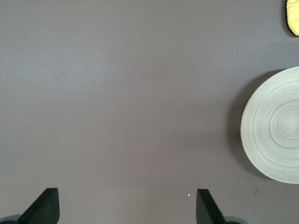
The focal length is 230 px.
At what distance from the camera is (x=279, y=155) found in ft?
2.009

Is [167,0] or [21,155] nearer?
[167,0]

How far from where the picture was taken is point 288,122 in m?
0.611

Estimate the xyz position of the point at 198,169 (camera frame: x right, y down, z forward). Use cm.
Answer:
(13.3, 15.8, 63.7)

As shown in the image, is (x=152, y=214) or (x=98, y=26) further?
(x=152, y=214)

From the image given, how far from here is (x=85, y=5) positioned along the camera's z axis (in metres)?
0.577

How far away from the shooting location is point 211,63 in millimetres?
603

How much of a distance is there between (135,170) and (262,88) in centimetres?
38.4

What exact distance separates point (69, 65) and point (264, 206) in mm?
654

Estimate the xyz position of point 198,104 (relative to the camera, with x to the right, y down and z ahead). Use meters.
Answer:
(0.128, -0.019, 0.615)

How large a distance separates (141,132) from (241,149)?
273 mm

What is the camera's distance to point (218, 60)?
60.2cm

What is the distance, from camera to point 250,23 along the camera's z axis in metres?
0.593

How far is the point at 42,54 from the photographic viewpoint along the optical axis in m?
0.589

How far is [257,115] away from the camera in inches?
23.46

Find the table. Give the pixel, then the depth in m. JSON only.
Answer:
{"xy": [129, 204], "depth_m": 0.644}

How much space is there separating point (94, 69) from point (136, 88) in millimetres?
117
